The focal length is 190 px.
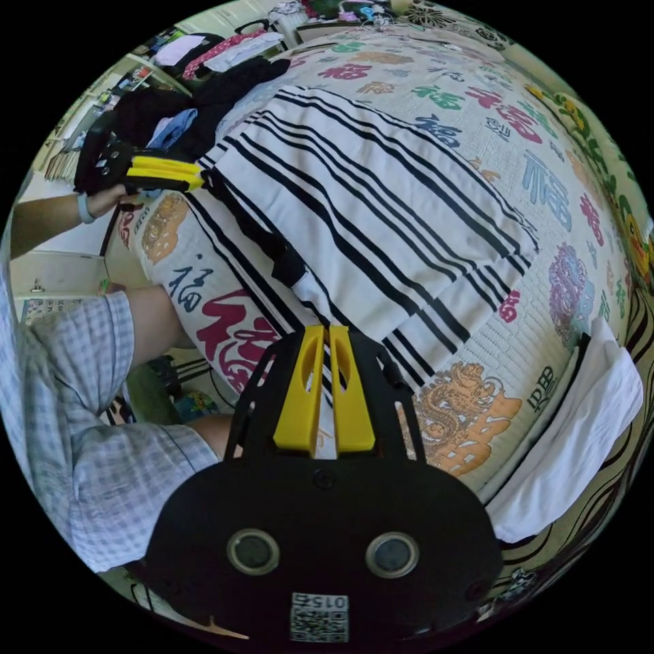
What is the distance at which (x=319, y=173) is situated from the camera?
0.645ft

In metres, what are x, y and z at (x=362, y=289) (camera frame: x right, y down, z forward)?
(0.037, -0.050, 0.210)

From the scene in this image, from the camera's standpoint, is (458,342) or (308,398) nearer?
(308,398)

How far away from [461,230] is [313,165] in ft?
0.670

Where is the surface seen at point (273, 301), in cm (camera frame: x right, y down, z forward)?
(-7.0, -4.1, 23.1)

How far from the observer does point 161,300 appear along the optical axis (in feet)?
0.909

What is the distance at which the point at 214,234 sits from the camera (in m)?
0.244

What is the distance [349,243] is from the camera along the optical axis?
0.208m

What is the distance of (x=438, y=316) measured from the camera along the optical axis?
203mm

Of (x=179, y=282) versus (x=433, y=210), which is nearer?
(x=433, y=210)

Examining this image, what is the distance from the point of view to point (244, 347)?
0.256 metres

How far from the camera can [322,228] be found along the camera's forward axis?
20.1 cm

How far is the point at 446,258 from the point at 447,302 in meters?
0.051

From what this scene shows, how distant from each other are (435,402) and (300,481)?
226 mm

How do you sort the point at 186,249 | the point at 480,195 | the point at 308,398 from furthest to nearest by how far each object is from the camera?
the point at 186,249 → the point at 480,195 → the point at 308,398

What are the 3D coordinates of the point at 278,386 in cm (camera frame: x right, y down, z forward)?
(-2.2, 2.2, 7.9)

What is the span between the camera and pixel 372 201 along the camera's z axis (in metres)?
0.197

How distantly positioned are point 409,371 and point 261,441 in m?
0.195

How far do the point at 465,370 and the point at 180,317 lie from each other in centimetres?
44.3

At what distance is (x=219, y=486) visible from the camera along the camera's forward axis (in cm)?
4.0

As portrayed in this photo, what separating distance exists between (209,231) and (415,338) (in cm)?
33.7

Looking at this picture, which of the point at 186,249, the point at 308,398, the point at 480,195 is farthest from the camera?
the point at 186,249

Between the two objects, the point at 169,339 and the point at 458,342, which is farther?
the point at 169,339
